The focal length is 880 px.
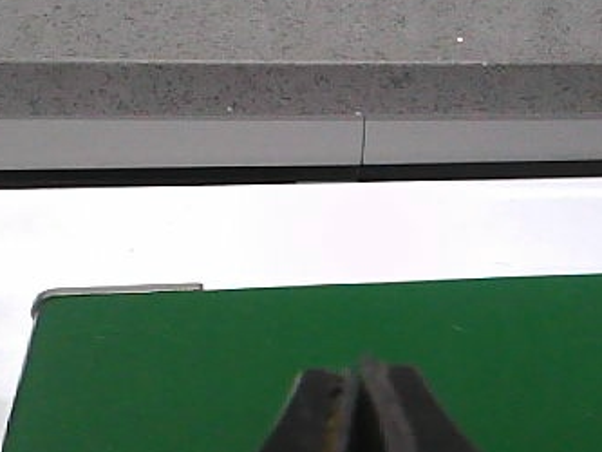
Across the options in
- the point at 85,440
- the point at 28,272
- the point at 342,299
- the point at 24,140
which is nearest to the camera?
the point at 85,440

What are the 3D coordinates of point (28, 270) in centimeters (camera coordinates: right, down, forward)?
(-16.4, 2.7, 54.6)

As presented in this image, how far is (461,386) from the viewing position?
38.9 cm

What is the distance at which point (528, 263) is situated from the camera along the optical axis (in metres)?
0.556

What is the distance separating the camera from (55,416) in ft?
1.231

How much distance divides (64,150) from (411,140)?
0.766 feet

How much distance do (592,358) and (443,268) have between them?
16.0cm

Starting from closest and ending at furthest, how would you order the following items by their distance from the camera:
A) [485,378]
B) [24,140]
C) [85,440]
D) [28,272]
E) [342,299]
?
[85,440]
[485,378]
[342,299]
[28,272]
[24,140]

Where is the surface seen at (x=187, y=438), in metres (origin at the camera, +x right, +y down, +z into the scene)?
(-0.046, 0.087, 0.367)

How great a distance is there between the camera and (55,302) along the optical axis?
1.395 feet

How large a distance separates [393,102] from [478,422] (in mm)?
266

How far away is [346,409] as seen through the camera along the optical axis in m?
0.105

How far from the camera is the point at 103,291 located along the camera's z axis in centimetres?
43.2

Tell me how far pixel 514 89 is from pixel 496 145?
0.049 m

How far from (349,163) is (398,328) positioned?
225mm

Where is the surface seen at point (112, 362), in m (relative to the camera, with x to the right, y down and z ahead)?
(-0.083, 0.060, 0.398)

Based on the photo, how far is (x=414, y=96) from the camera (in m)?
0.579

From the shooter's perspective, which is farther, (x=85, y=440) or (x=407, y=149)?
(x=407, y=149)

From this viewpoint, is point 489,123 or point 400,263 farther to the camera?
point 489,123

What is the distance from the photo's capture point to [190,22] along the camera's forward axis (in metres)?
0.595

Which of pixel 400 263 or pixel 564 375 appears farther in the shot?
pixel 400 263

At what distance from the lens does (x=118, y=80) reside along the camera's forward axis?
1.846ft

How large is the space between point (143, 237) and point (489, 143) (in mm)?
243
